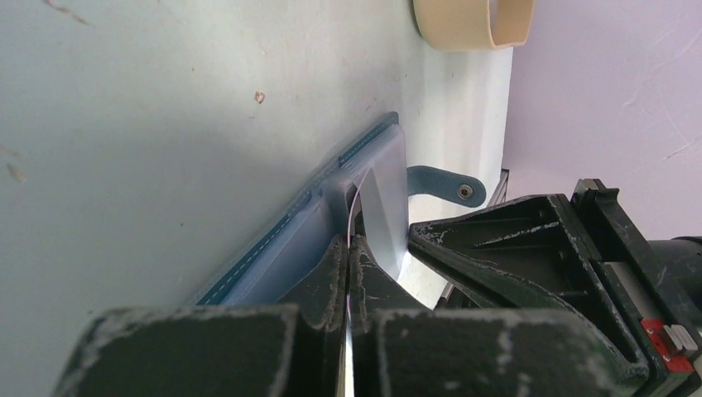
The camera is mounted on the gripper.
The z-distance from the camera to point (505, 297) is 18 cm.
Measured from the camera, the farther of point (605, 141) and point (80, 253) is point (605, 141).
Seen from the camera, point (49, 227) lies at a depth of 7 cm.
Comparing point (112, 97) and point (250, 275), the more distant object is point (250, 275).
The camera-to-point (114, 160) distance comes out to 8 cm.
